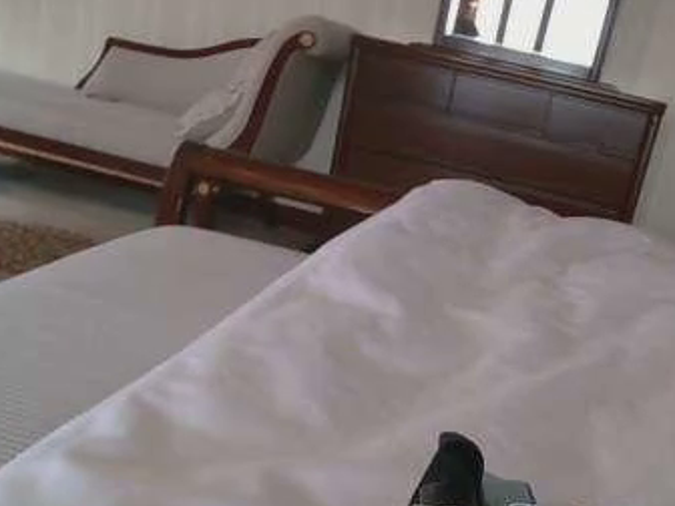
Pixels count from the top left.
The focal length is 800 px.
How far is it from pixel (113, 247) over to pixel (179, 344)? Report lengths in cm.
roughly 40.1 cm
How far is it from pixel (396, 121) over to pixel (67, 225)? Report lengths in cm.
roughly 124.4 cm
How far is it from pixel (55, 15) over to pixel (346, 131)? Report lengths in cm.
roughly 159.3 cm
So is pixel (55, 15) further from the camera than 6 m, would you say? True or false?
False
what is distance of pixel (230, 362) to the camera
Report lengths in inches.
It's 18.7 in away.
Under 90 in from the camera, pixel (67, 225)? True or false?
False
